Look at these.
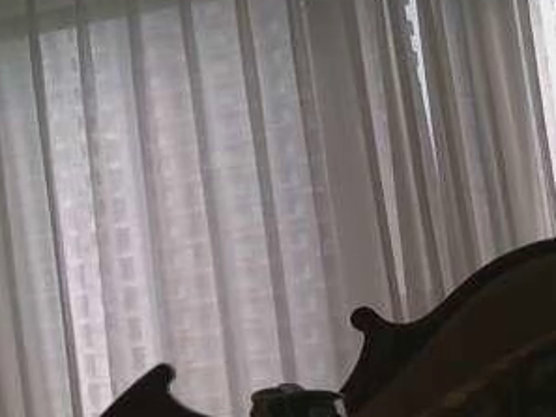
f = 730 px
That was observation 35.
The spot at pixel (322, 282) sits 2.4 metres from the camera.
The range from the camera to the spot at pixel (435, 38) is 2.5 metres.
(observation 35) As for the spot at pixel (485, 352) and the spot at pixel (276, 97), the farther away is the spot at pixel (276, 97).
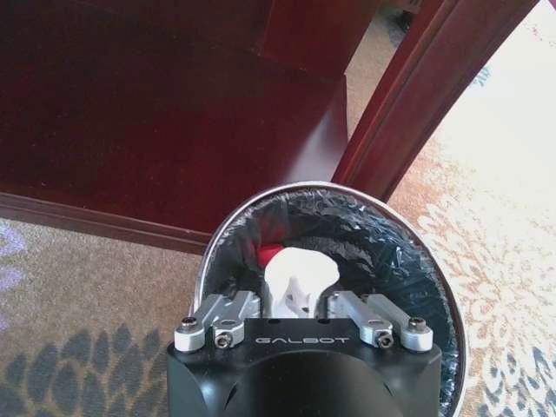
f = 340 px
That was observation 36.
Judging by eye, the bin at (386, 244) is 0.3 metres from the camera.
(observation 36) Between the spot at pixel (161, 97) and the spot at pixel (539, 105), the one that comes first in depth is the spot at pixel (161, 97).
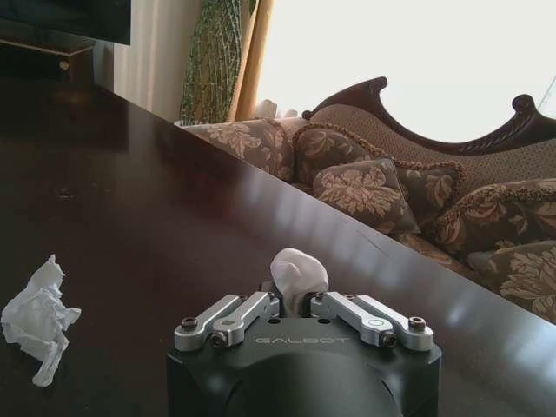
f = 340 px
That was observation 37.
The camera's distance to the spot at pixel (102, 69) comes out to 2.3 metres.
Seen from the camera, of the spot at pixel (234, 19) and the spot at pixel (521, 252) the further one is the spot at pixel (234, 19).
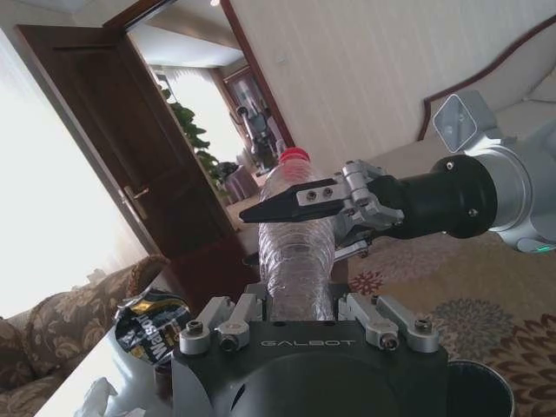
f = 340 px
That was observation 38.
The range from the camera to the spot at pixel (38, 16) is 2.1 metres.
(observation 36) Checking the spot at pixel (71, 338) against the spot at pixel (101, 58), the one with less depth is the spot at pixel (71, 338).
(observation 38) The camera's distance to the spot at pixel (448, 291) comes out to 1.5 metres.
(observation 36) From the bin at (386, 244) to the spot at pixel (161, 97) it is 0.5 metres.
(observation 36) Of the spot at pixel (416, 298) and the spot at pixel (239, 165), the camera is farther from the spot at pixel (239, 165).
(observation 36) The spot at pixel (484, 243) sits 0.7 metres from the camera.
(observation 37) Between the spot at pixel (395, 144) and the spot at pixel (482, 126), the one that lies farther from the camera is the spot at pixel (482, 126).
